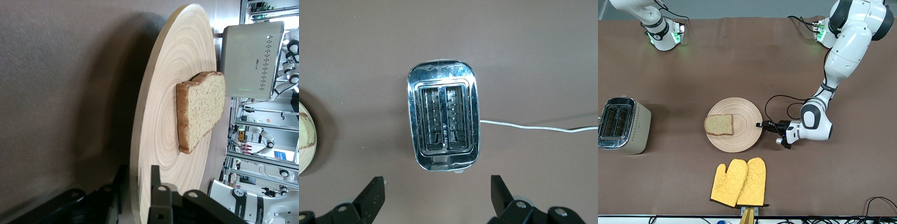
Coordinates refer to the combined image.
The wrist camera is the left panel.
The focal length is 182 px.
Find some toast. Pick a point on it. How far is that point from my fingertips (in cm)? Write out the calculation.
Where the fingertips would meet: at (139, 182), depth: about 16.4 cm
Toast: at (201, 109), depth: about 29.5 cm
Ahead = object depth - fingertip depth = 29.5 - 16.4 = 13.1 cm
Right of the fingertips: about 9.2 cm
Down from the fingertips: about -6.9 cm
Distance = sqrt(ahead^2 + right^2 + down^2) = sqrt(13.1^2 + 9.2^2 + (-6.9)^2) = 17.4 cm
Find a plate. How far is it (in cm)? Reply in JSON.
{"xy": [163, 93], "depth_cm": 21.6}
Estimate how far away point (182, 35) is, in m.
0.20
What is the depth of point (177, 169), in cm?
29.2
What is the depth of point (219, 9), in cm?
55.7
